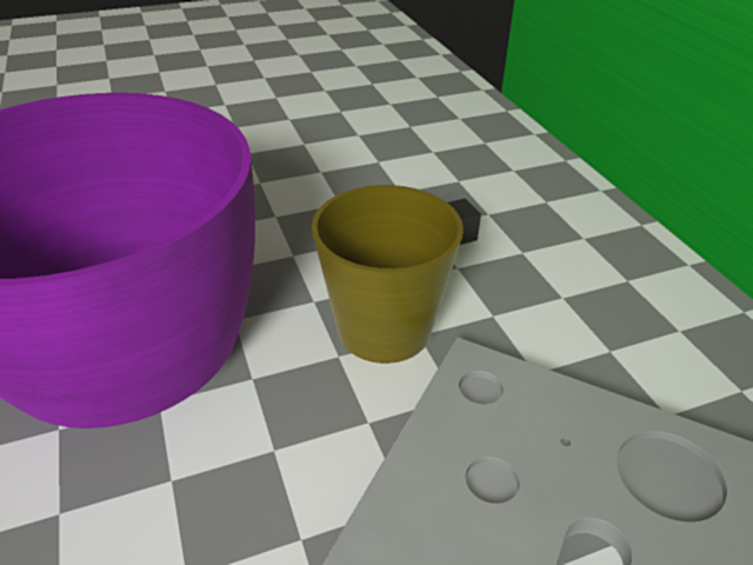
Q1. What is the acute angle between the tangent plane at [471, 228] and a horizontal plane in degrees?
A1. 90

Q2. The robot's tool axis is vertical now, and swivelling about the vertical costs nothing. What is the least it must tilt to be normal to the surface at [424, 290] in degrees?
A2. 81

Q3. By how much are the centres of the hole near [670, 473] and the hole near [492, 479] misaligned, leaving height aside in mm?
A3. 88

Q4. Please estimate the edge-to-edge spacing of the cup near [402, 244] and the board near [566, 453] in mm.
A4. 16

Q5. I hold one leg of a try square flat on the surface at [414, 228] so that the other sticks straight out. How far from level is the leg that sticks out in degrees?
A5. 9

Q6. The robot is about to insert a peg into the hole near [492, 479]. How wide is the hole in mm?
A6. 26

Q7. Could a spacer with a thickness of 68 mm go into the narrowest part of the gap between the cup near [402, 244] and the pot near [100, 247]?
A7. No

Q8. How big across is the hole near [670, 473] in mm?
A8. 51

